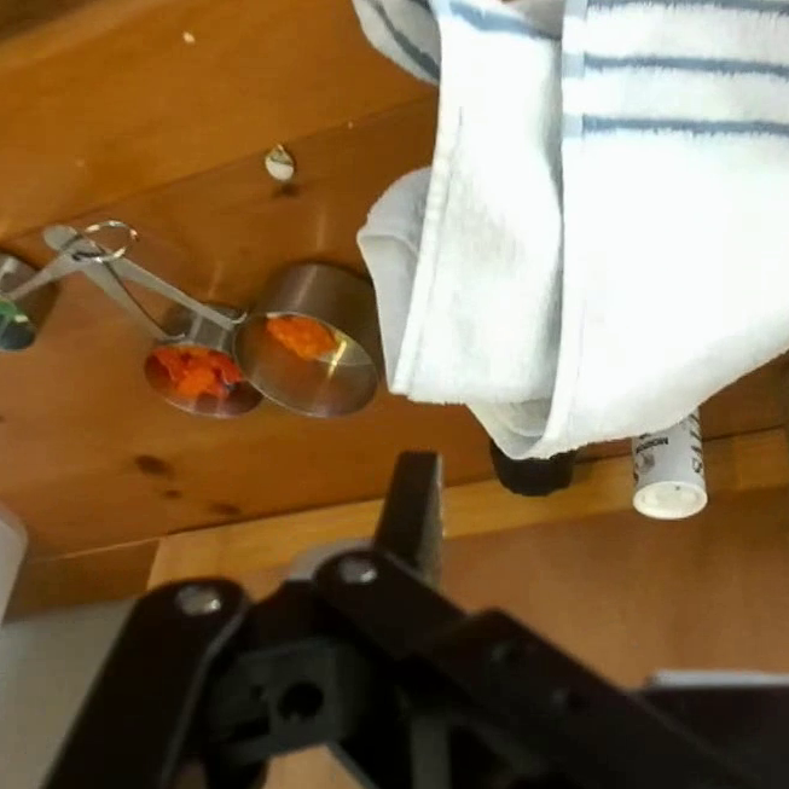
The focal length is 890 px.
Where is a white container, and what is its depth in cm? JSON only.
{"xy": [669, 473], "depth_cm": 47.1}
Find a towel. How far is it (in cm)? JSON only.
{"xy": [705, 224], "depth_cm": 35.4}
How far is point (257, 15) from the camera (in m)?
0.38
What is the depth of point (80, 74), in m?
0.40
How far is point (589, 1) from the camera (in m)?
0.33
